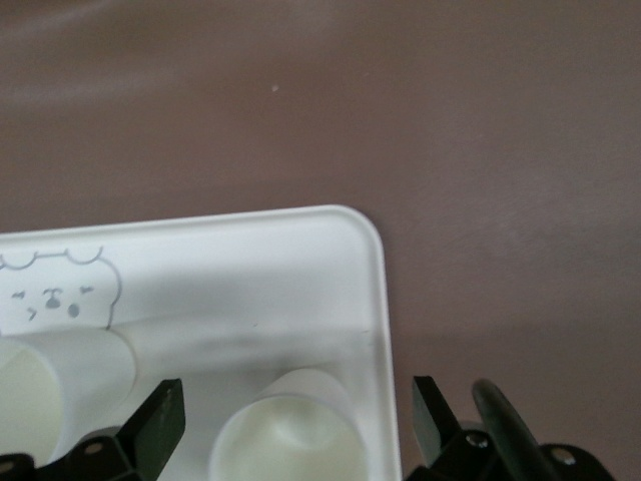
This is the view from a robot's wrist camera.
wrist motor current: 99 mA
### Which has the larger depth value, point x=528, y=445 or point x=152, y=368?
point x=152, y=368

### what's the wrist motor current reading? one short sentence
The wrist motor current is 99 mA.

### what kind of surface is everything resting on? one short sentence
It's a smooth, slightly shiny brown surface.

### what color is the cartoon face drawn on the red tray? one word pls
Gray, though the tray it's on is white.

### Is the white cup located at x=56, y=386 located more distant from the camera compared to the cream tray located at x=250, y=260? Reply YES or NO.
NO

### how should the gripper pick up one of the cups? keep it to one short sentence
Grip it gently by the sides so it doesn't get crushed or slip.

